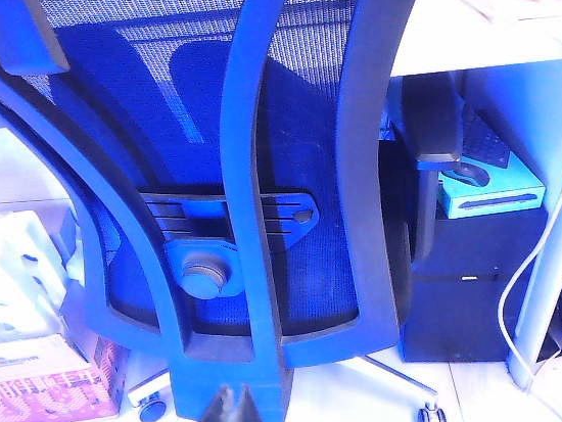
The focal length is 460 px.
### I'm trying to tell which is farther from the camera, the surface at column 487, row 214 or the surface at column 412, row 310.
the surface at column 412, row 310

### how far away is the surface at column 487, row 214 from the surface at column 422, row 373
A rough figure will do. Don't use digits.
forty-nine centimetres

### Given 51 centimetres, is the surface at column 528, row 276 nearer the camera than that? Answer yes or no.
no

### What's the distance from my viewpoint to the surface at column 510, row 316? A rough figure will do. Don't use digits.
one hundred two centimetres

